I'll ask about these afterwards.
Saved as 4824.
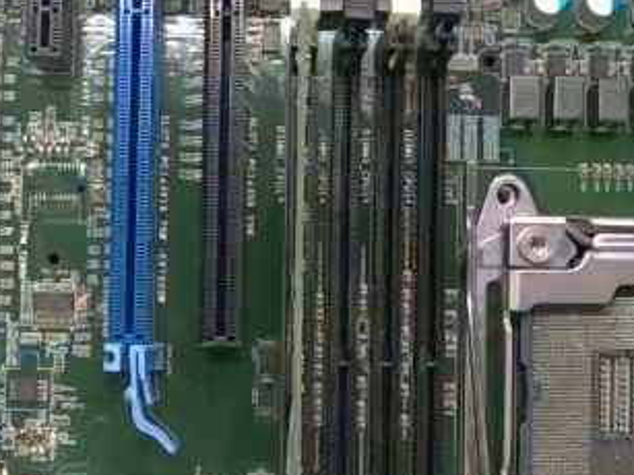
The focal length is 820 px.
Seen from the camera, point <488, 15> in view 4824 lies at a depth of 203 mm.
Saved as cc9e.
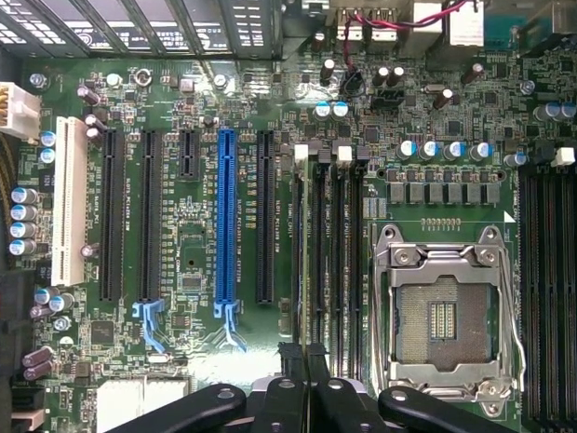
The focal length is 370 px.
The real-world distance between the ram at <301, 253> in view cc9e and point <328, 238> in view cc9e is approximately 16 mm.
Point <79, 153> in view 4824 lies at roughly 193 mm from the camera.
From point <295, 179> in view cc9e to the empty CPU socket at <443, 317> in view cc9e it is 109 mm.
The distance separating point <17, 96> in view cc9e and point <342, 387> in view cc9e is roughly 200 mm.
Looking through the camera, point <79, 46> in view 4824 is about 196 mm away.
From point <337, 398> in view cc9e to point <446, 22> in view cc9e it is 175 mm.
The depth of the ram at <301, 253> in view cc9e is 196 mm.
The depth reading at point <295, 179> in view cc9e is 198 mm.
